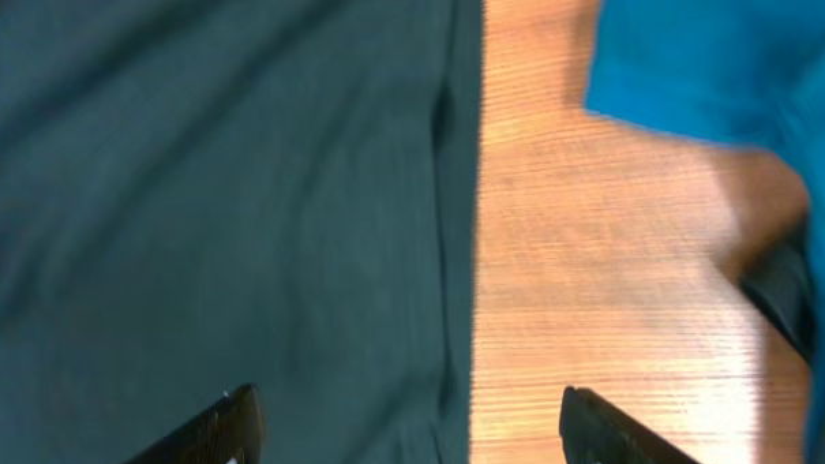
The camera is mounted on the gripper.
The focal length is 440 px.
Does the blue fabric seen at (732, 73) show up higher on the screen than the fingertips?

Yes.

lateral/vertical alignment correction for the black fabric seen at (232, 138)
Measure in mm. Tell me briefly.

107 millimetres left and 23 millimetres up should do it.

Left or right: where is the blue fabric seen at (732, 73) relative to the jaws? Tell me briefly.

Going by the photo, right.

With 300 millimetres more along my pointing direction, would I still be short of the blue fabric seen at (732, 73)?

No.

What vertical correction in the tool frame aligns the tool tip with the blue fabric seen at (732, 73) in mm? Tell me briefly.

It's 60 millimetres up.

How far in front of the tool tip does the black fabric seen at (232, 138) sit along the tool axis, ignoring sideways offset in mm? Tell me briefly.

176 millimetres or so.

